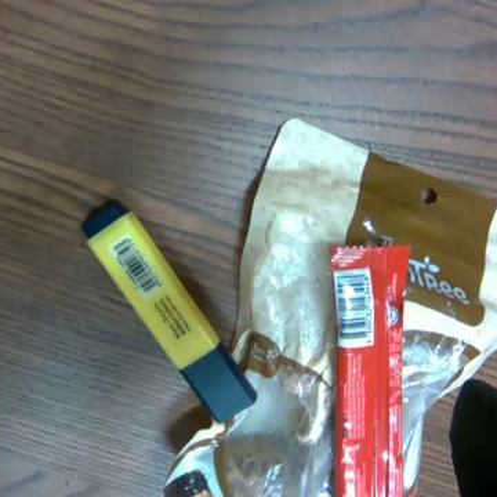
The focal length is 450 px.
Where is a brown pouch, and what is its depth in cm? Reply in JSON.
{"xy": [436, 262], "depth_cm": 20.2}
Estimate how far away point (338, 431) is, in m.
0.196
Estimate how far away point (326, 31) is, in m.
0.202
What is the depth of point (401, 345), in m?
0.190
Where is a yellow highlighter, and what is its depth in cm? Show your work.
Pixel: (166, 311)
Endpoints: (97, 209), (238, 411)
Span in the image = √((238 - 97)² + (411 - 209)²) = 246 px
Physical span ≈ 11.7 cm
Distance from the camera = focal length × physical span / span in the image = 450 × 11.7 / 246 = 21.4 cm
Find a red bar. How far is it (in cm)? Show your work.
Pixel: (370, 366)
Endpoints: (337, 371), (401, 371)
Span in the image = 401 - 337 = 64 px
Physical span ≈ 2.8 cm
Distance from the camera = focal length × physical span / span in the image = 450 × 2.8 / 64 = 19.7 cm
